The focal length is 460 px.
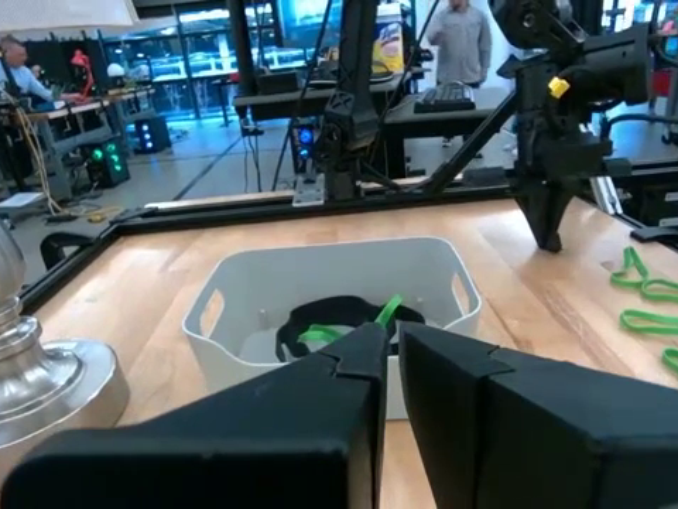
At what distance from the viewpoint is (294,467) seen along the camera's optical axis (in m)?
0.036

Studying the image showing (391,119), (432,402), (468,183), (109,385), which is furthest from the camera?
(391,119)

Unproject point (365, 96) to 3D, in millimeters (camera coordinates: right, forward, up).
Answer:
(38, 668, 230)

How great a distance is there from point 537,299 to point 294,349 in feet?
0.790

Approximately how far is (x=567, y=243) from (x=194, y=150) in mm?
4589

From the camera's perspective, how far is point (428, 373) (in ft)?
0.265

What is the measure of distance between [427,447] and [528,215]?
1.654 ft

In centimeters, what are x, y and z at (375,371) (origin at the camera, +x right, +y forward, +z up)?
(0.5, 6.5, -1.7)

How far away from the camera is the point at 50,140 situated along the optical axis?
11.828 feet

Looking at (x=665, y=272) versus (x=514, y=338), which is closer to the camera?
(x=514, y=338)

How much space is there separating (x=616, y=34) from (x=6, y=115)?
4.273 m

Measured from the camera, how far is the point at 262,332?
42.0 centimetres

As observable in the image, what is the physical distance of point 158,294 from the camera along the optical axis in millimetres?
526

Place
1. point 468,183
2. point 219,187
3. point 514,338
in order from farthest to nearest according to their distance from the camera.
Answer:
point 219,187
point 468,183
point 514,338

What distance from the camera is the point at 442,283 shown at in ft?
1.256

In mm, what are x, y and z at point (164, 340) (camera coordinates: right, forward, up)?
(-166, 436, -81)

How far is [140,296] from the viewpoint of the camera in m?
0.527

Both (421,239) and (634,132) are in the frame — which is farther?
(634,132)

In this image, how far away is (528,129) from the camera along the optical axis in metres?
0.500

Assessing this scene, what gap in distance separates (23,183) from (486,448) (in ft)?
14.694

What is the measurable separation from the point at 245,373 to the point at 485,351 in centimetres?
23.7

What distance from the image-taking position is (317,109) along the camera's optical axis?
3.859ft

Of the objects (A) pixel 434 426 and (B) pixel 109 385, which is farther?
(B) pixel 109 385
